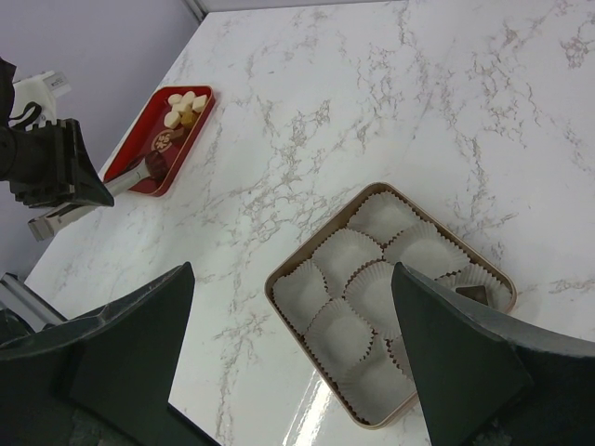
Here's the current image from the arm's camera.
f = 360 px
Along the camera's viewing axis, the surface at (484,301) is 34.4 cm out.
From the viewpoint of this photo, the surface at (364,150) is 49.7 cm away.
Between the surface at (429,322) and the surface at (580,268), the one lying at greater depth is the surface at (580,268).
